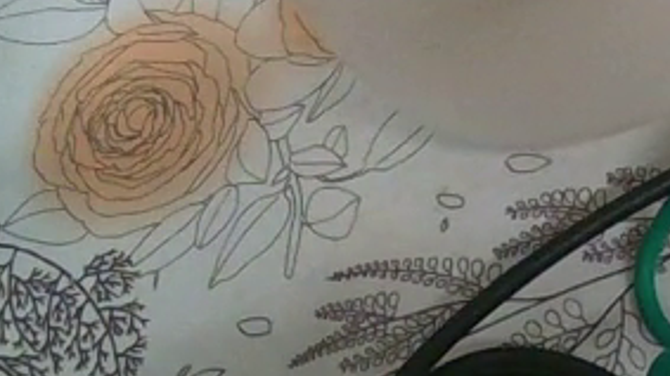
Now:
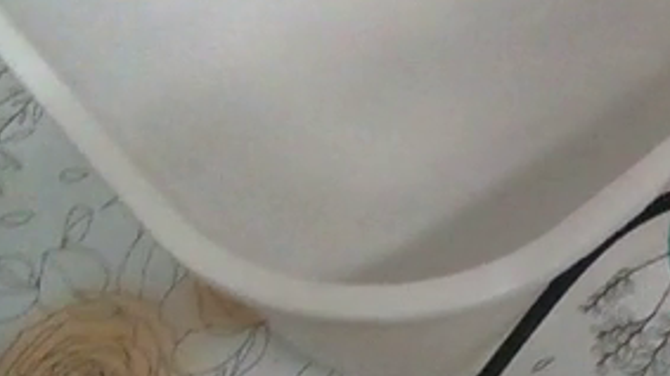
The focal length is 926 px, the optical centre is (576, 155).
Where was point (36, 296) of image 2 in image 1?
[104, 15]
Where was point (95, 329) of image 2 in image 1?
[163, 54]
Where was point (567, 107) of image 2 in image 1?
out of view
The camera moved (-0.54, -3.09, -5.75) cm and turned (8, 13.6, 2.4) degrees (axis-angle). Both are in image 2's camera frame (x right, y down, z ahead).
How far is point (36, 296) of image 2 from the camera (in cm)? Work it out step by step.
In image 1: (104, 15)
Lens distortion: small
With the camera's turn undone = (104, 15) rotated by (-8, -13.6, -2.4) degrees = (-214, 161)
Parallax in x = -214 − 36 = -250 px
Pixels from centre = -214 − 576 = -790 px
Depth = (focal length × move right − pixels from centre × move ahead) ÷ parallax = (926 × (-0.54) − (-790) × (-5.75)) ÷ (-250) = (-500.04 − 4542.5) ÷ (-250) = -5042.54 ÷ (-250) = 20.2 cm
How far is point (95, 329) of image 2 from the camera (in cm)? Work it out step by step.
In image 1: (163, 54)
Lens distortion: small
With the camera's turn undone = (163, 54) rotated by (-8, -13.6, -2.4) degrees = (-137, 204)
Parallax in x = -137 − 95 = -232 px
Pixels from centre = -137 − 576 = -713 px
Depth = (focal length × move right − pixels from centre × move ahead) ÷ parallax = (926 × (-0.54) − (-713) × (-5.75)) ÷ (-232) = (-500.04 − 4099.75) ÷ (-232) = -4599.79 ÷ (-232) = 19.8 cm
